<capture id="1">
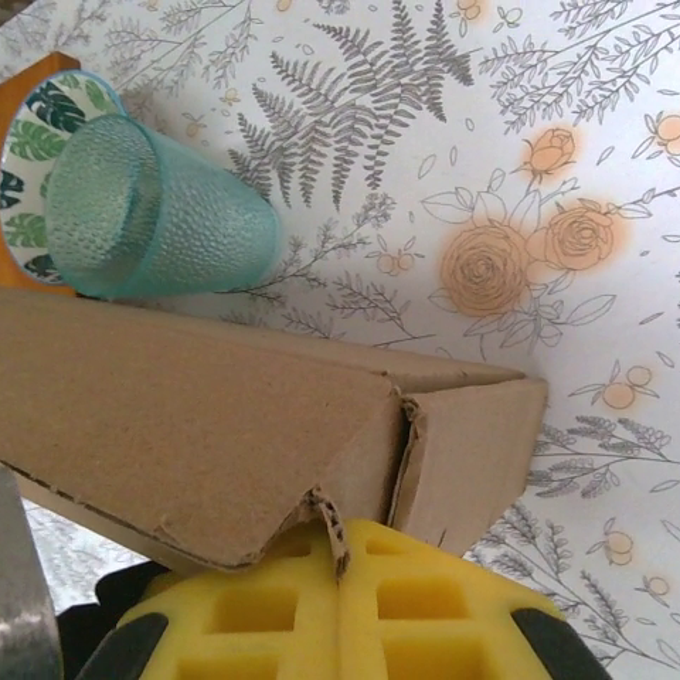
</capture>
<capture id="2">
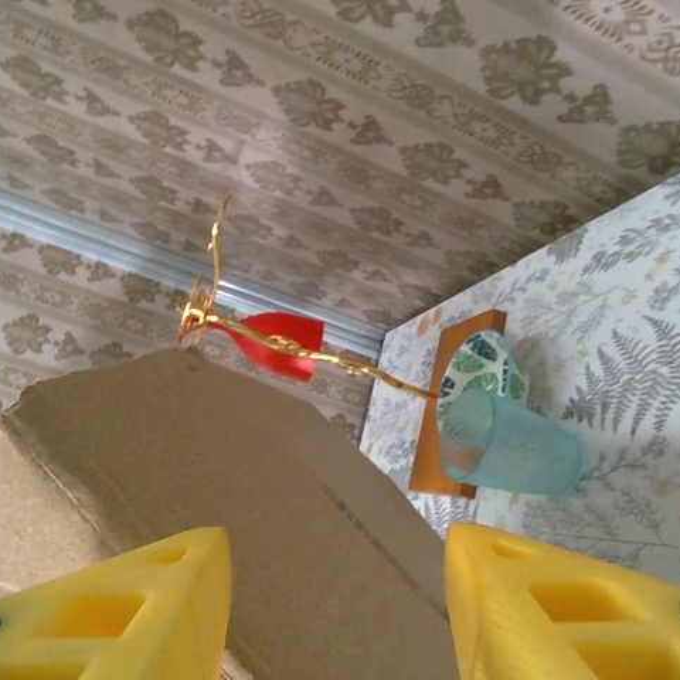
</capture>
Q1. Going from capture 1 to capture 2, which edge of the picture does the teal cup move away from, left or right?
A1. left

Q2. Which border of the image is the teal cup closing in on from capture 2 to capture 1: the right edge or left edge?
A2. left edge

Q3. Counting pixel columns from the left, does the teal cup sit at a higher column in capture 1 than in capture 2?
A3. no

